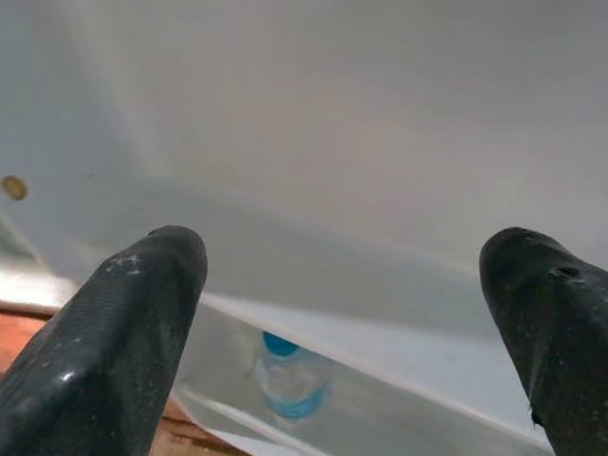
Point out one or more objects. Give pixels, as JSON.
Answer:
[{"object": "blue cap", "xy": [279, 345]}]

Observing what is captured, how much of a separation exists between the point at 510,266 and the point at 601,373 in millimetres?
30

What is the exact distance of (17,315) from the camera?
76.7 centimetres

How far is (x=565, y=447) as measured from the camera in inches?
2.77

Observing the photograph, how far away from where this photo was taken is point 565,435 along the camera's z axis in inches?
2.76

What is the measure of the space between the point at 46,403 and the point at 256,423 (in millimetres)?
441

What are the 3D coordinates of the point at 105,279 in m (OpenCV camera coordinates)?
(-0.031, 0.008, 0.072)

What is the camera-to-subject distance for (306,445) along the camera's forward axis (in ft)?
1.554

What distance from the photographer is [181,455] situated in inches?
30.78

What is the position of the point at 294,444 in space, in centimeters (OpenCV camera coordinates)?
(-0.9, 22.3, 46.6)

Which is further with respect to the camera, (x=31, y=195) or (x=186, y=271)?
(x=31, y=195)

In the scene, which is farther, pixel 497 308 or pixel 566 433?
pixel 497 308

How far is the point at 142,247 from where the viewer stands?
84 mm

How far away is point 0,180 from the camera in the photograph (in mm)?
237

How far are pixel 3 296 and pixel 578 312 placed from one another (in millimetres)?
856

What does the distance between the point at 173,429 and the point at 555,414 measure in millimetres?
784

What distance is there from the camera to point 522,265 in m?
0.084
